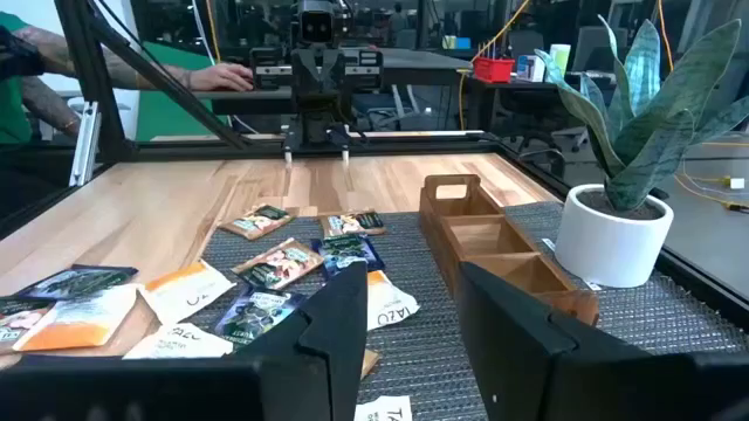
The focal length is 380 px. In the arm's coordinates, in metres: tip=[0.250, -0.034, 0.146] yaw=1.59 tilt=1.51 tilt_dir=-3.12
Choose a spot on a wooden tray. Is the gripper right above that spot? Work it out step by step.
Wooden tray: pixel (472, 235)
Spot straight below the gripper: below the image
Gap right in the image ≈ 0.090 m
Gap up in the image ≈ 0.277 m
Image right, in the arm's axes = (cos(yaw), sin(yaw)) = (cos(1.59), sin(1.59)) = (-0.019, 1.000)
Image up, in the arm's axes = (-sin(yaw), cos(yaw)) = (-1.000, -0.019)
Move = gap right · image right + gap up · image up = 0.090 · (-0.019, 1.000) + 0.277 · (-1.000, -0.019) = (-0.279, 0.085) m
Target = tip + move = (0.250, -0.034) + (-0.279, 0.085) = (-0.029, 0.051) m
Length of the move = √((-0.279)² + 0.085²) = 0.292 m
Lined up (within 0.02 m)? 0.292 ≥ 0.02, so no
